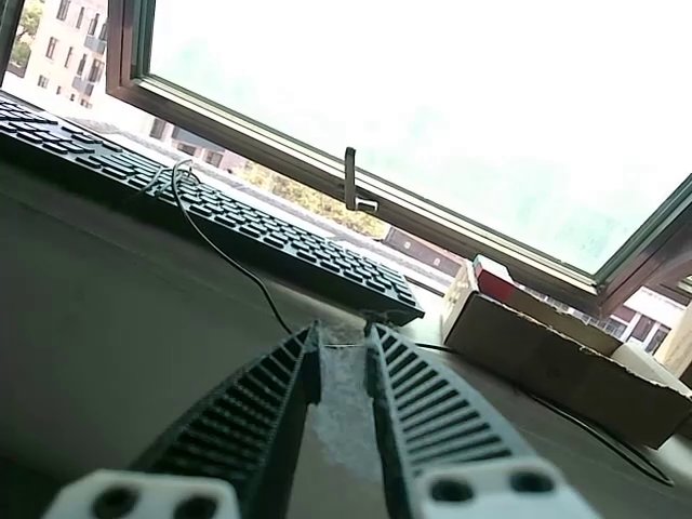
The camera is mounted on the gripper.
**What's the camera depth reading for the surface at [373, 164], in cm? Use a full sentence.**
The surface at [373, 164] has a depth from the camera of 76.2 cm.

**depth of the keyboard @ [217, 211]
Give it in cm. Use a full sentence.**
In camera coordinates, the keyboard @ [217, 211] has a depth of 38.5 cm.

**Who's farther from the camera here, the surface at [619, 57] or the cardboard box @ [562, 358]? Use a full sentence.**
Looking at the surface at [619, 57] and the cardboard box @ [562, 358], the one further back is the surface at [619, 57].

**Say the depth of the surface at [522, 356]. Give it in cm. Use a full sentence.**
The distance from the camera to the surface at [522, 356] comes out to 37.4 cm.

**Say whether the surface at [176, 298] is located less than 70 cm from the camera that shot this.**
Yes.

